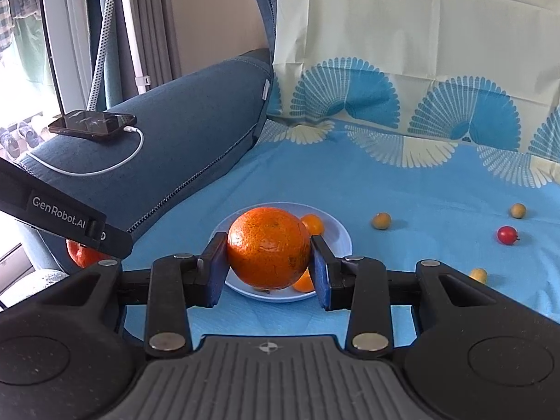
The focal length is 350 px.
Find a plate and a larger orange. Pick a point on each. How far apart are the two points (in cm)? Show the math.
Plate: pixel (336, 235), depth ≈ 47.4 cm
Larger orange: pixel (267, 239), depth ≈ 11.9 cm
Difference across the image ≈ 12.1 cm
Depth difference = 47.4 - 11.9 = 35.5 cm
Straight-line distance = sqrt(difference across the image^2 + depth difference^2) = sqrt(12.1^2 + 35.5^2) = 37.5 cm
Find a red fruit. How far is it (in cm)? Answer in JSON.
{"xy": [507, 235], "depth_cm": 42.0}
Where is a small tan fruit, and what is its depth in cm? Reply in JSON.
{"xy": [382, 221], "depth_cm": 50.0}
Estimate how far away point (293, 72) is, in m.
0.79
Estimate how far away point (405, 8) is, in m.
0.66
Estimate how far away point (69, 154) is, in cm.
42.3
